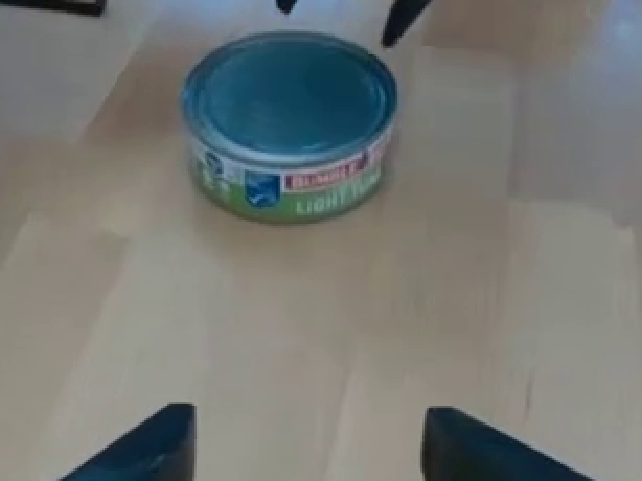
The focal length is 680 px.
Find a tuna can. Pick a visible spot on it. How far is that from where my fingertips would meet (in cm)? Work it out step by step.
Where the fingertips would meet: at (303, 438), depth ≈ 11.0 cm
Tuna can: at (291, 93), depth ≈ 26.4 cm
Forward = object depth − fingertip depth = 26.4 − 11.0 = 15.4 cm
Right of the fingertips ≈ 1.0 cm
Down from the fingertips ≈ -10.8 cm
Straight-line distance = √(forward² + right² + down²) = √(15.4² + 1.0² + (-10.8)²) = 18.8 cm
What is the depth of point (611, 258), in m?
0.241
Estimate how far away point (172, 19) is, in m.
0.353
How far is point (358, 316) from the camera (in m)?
0.232
